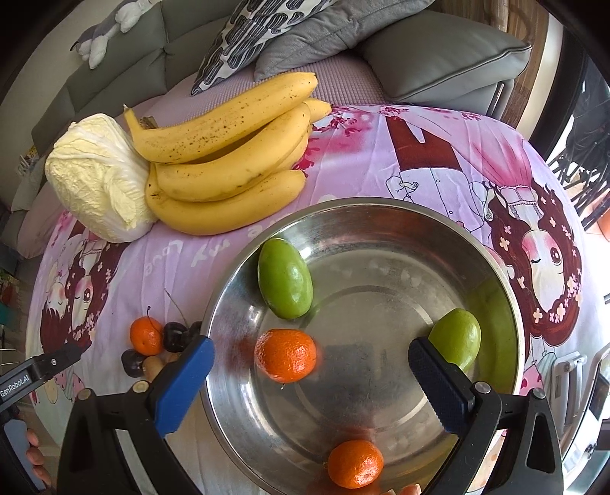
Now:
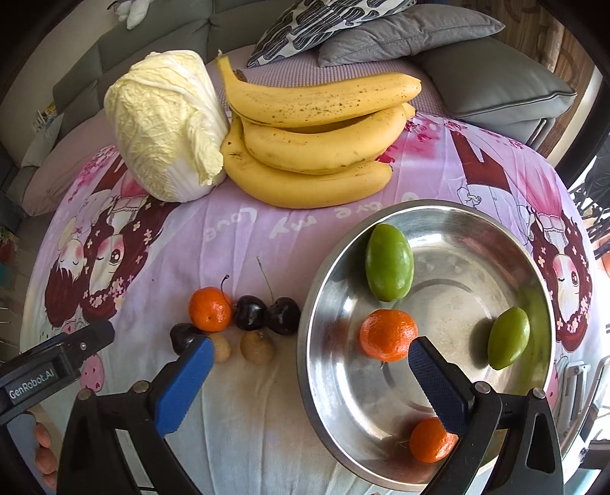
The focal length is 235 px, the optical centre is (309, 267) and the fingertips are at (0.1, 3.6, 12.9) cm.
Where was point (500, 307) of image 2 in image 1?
[446, 308]
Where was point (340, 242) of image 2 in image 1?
[233, 265]
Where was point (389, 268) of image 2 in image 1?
[276, 286]
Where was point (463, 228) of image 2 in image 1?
[381, 224]
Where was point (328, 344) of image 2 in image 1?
[234, 364]
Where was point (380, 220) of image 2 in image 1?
[272, 235]
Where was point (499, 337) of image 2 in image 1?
[438, 346]
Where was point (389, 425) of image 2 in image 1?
[310, 445]
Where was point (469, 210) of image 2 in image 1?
[387, 202]
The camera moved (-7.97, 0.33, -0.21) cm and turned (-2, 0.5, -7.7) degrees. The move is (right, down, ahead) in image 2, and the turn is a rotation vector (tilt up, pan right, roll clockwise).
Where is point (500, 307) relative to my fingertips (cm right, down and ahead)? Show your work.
Match in image 1: (446, 308)
Lens distortion: too large to triangulate
Depth ~ 16.5 cm
Right of the camera ~ 18.1 cm
Down from the camera ~ 3.8 cm
From the fingertips = (right, down, depth) - fingertips = (18.1, 3.8, 16.5) - (0.1, 3.6, 12.9) = (18.0, 0.2, 3.6) cm
Is that point where the fingertips would close? no
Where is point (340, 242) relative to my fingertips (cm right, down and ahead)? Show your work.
Match in image 1: (233, 265)
Lens distortion: small
Without the rotation = (233, 265) rotated by (2, -0.5, 7.7) degrees = (232, 246)
Disparity in x = 232 - 340 = -108 px
Pixels from centre = 232 - 309 = -77 px
Depth = (focal length * move right - pixels from centre * move ahead) / disparity = (235 * (-7.97) - (-77) * (-0.21)) / (-108) = (-1872.95 - 16.17) / (-108) = -1889.12 / (-108) = 17.5 cm
Right of the camera = (x - centre x) * depth / focal length = (340 - 309) * 17.5 / 235 = 2.3 cm
Down from the camera = (y - centre y) * depth / focal length = (242 - 267) * 17.5 / 235 = -1.9 cm
From the fingertips = (right, down, depth) - fingertips = (2.3, -1.9, 17.5) - (0.1, 3.6, 12.9) = (2.2, -5.5, 4.6) cm
Is that point where the fingertips would close? no
